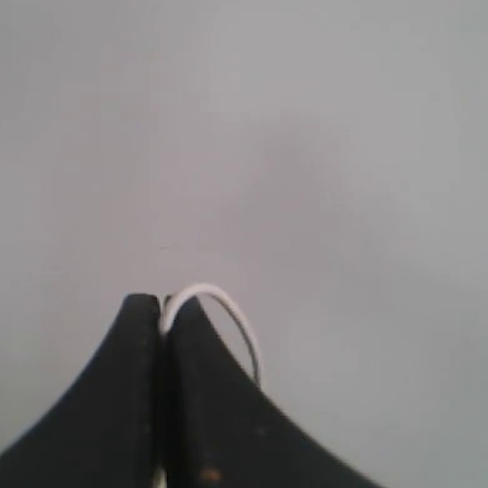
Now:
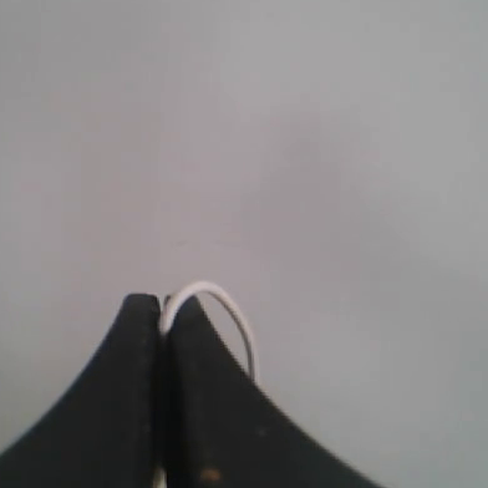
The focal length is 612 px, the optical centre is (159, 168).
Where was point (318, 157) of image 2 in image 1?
[306, 159]
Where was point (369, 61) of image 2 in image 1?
[357, 63]
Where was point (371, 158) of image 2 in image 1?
[359, 160]
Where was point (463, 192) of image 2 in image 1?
[451, 194]
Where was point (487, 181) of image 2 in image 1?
[474, 183]
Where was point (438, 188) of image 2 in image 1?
[426, 190]
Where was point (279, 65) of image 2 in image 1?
[267, 66]
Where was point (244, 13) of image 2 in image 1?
[232, 14]
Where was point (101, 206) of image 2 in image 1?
[87, 208]
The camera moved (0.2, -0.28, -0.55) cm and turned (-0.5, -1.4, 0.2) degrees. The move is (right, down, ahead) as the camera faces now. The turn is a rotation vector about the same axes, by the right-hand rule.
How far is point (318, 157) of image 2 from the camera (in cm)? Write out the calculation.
Match in image 1: (306, 159)
Lens distortion: small
Without the rotation = (306, 159) rotated by (0.5, 1.4, -0.2) degrees = (322, 153)
Parallax in x = 322 - 318 = 4 px, too small to triangulate
Depth ≈ 51.8 cm
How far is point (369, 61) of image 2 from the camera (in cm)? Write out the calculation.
Match in image 1: (357, 63)
Lens distortion: small
Without the rotation = (357, 63) rotated by (0.5, 1.4, -0.2) degrees = (374, 56)
Parallax in x = 374 - 369 = 5 px, too small to triangulate
Depth ≈ 48.3 cm
